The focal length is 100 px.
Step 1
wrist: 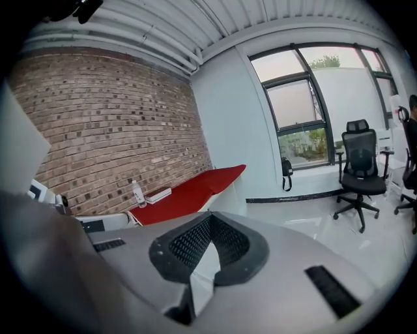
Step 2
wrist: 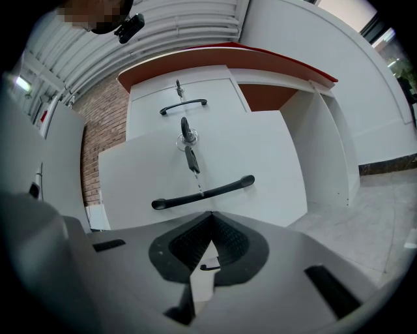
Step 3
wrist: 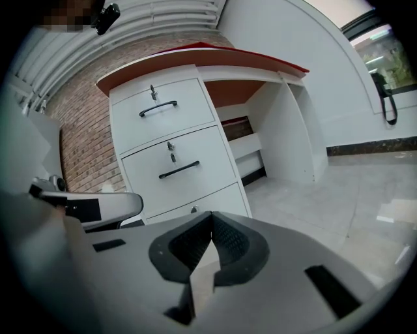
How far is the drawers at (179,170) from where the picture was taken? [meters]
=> 0.25 m
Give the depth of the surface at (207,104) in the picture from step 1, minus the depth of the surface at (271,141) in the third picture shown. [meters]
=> 0.89 m
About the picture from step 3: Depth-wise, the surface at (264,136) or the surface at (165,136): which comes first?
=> the surface at (165,136)
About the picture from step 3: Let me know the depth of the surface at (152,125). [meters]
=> 0.24 m
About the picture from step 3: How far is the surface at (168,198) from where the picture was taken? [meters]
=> 0.25 m
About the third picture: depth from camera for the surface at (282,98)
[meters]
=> 0.46 m
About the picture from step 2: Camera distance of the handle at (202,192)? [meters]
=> 0.11 m
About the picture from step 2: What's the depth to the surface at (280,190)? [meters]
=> 0.12 m
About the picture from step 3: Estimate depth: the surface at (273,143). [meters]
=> 0.68 m
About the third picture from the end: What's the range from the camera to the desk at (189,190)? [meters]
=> 0.83 m
